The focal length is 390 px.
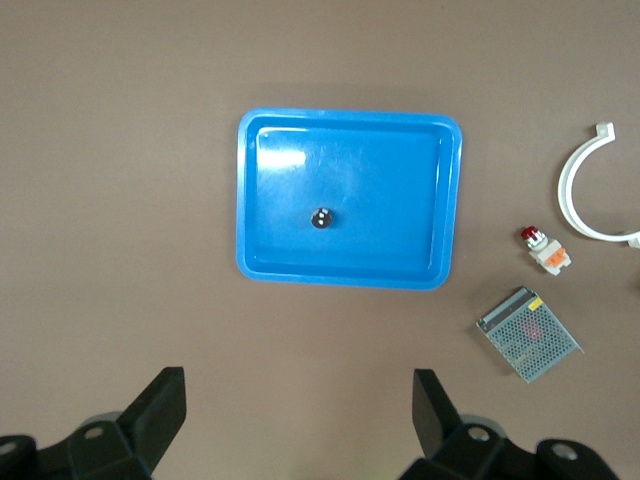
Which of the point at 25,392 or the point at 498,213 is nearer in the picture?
the point at 498,213

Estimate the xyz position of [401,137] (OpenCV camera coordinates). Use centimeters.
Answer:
(12.1, -16.5, 59.6)

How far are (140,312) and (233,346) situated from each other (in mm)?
169

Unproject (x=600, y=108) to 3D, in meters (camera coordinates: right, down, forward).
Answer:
(0.417, -0.204, 0.578)

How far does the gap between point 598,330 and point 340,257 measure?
441 mm

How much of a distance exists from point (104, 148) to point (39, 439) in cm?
54.6

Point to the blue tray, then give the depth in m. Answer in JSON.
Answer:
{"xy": [345, 240], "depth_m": 0.625}

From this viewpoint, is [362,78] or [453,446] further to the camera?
[362,78]

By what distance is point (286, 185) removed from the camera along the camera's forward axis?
61.5 centimetres

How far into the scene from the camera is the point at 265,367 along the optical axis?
66.5cm

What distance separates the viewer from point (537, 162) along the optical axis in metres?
0.59

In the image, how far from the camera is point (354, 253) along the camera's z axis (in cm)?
62.7

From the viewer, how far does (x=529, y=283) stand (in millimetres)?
624

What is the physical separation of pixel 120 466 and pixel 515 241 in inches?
25.10

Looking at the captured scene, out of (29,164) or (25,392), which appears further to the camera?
(25,392)

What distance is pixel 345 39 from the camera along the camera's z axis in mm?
579

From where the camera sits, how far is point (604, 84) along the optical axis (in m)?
0.57

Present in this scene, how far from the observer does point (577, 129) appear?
0.58 m
